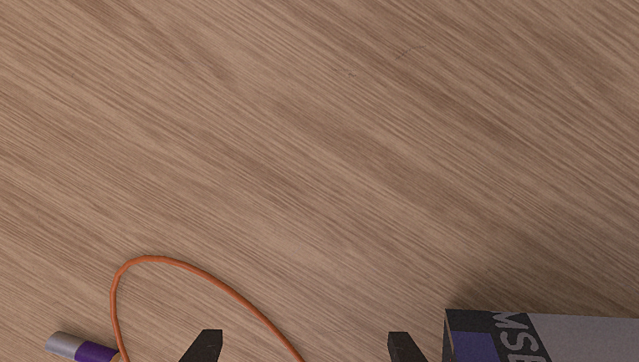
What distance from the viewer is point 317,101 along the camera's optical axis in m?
0.14

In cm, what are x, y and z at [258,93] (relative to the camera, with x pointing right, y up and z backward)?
(-2.7, 3.8, -14.1)

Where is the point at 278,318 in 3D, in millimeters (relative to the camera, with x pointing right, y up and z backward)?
(-25, -84, -194)

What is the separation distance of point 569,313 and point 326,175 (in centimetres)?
13.6

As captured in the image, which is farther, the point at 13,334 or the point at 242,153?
the point at 13,334

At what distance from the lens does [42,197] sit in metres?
0.19

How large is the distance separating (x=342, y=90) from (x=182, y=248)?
12.7cm

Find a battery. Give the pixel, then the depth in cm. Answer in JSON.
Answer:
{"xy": [83, 351], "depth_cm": 22.7}

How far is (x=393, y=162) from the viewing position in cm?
14.3

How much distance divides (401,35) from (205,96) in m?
0.09

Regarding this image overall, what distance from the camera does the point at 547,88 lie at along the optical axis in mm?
122

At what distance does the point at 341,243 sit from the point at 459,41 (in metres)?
0.10

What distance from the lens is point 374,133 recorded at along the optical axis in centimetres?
14.0

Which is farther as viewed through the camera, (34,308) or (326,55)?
(34,308)

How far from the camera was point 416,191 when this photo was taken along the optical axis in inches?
5.78

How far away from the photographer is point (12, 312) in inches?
9.50

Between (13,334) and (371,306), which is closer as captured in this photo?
(371,306)

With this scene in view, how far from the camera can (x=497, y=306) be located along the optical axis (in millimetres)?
164
